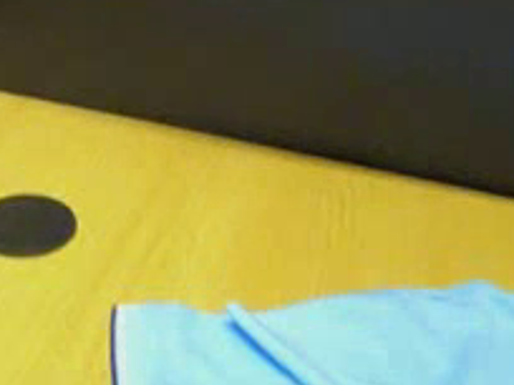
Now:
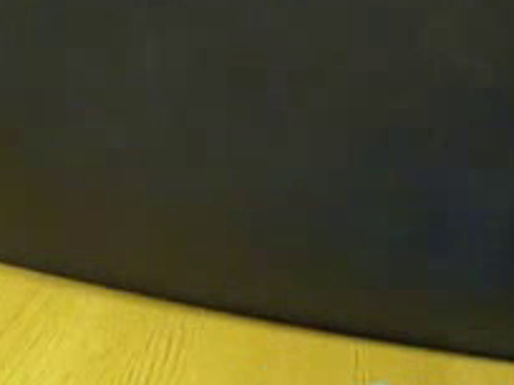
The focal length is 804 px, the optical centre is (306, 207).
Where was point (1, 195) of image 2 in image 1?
[151, 42]
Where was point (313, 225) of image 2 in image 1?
[507, 82]
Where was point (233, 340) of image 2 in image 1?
[412, 207]
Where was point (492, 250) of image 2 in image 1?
out of view
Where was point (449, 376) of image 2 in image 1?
out of view
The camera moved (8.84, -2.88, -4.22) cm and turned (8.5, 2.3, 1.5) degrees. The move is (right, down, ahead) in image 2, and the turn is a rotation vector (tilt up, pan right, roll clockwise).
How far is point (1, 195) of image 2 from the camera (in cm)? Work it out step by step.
Match in image 1: (151, 42)
Lens distortion: too large to triangulate
Estimated depth ≈ 49.4 cm
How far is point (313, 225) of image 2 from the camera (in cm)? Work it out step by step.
Match in image 1: (507, 82)
Lens distortion: too large to triangulate
Estimated depth ≈ 48.6 cm
